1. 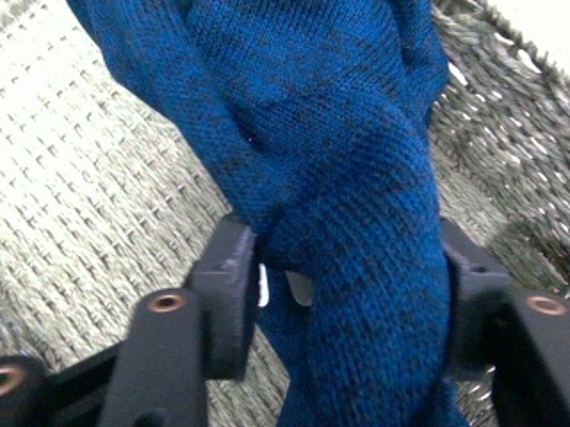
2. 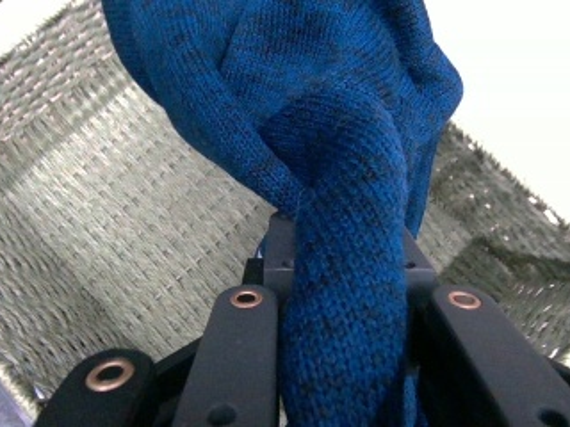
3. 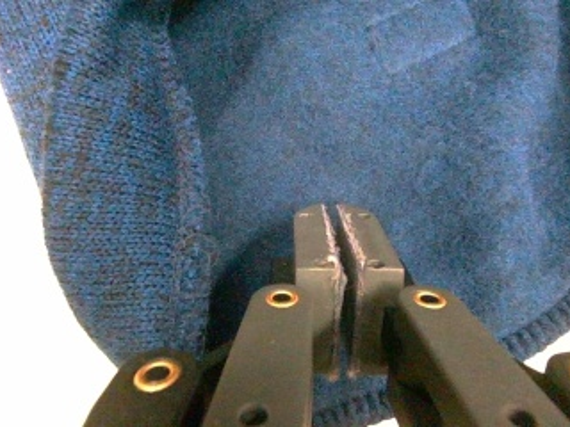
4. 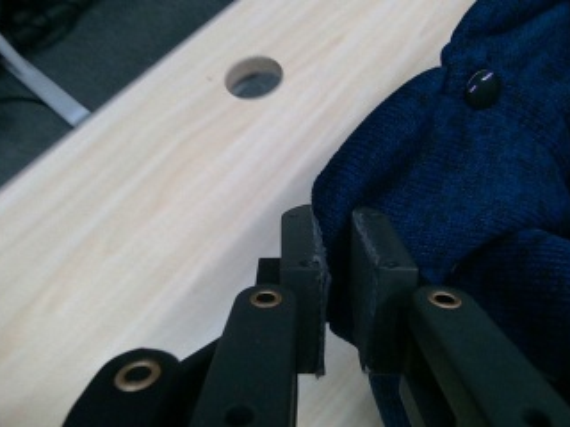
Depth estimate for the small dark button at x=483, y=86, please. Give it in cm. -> 11.7
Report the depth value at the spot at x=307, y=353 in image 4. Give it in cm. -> 8.1
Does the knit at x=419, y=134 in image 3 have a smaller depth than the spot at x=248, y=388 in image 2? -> no
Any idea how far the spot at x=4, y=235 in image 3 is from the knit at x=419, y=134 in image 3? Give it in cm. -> 14.6
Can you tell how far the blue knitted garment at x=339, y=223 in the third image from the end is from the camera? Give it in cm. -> 8.1
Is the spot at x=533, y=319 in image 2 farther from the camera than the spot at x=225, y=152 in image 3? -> yes
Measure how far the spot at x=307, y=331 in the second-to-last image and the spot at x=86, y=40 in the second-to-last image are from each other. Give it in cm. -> 8.6
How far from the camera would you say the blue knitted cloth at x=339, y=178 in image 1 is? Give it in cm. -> 8.1
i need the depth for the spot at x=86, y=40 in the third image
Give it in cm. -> 9.4
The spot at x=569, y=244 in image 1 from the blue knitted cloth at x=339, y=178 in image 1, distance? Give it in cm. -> 15.2
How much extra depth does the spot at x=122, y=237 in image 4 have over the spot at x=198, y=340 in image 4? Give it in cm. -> 4.0
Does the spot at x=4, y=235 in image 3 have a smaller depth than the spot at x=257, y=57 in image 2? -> no
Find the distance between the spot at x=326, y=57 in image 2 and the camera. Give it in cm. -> 11.1
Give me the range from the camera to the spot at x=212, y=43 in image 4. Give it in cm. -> 36.0
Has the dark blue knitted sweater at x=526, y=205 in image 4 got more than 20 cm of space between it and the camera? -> no
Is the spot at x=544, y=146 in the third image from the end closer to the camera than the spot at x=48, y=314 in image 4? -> no
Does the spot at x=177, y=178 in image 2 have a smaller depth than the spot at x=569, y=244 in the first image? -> no
